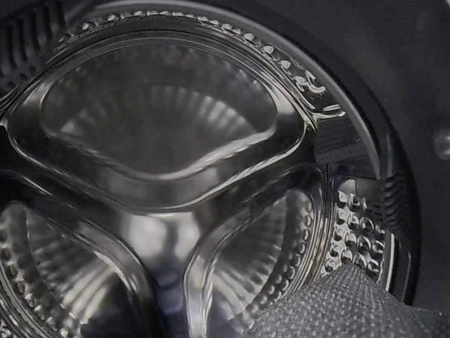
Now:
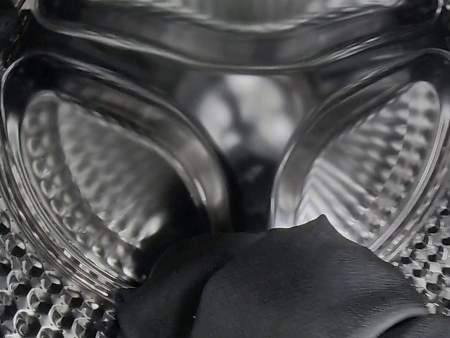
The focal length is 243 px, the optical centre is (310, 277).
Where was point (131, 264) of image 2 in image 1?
[79, 336]
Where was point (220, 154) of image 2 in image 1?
[144, 265]
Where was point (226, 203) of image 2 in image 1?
[150, 293]
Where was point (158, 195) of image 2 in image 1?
[99, 286]
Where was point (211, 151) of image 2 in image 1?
[138, 263]
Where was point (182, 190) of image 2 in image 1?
[117, 284]
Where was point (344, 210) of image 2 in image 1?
[243, 289]
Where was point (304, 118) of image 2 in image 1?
[200, 234]
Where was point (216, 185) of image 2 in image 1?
[143, 282]
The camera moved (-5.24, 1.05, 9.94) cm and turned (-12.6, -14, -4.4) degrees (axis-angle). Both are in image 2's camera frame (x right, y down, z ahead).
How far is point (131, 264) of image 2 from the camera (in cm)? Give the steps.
In image 1: (79, 336)
Lens distortion: too large to triangulate
Estimated depth ≈ 25.5 cm
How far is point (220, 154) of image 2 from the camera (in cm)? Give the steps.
In image 1: (144, 265)
Lens distortion: too large to triangulate
Estimated depth ≈ 18.3 cm
